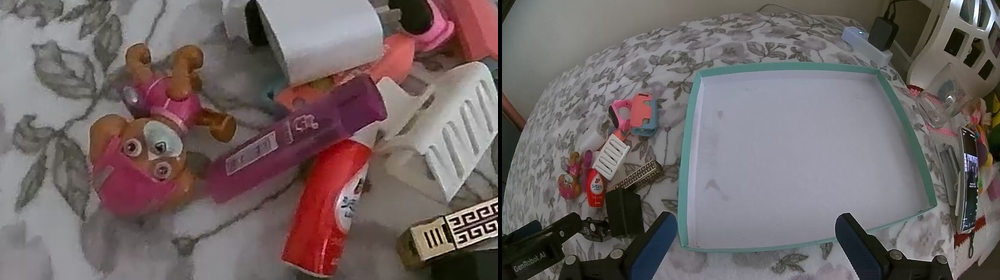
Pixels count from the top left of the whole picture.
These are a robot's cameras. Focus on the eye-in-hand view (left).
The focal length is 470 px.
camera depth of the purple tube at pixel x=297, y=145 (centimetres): 17.0
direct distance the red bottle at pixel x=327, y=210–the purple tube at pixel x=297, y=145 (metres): 0.026
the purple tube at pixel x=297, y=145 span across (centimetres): 1.8
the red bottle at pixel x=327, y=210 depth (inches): 6.6
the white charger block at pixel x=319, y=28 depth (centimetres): 17.1
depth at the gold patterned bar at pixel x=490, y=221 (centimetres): 17.3
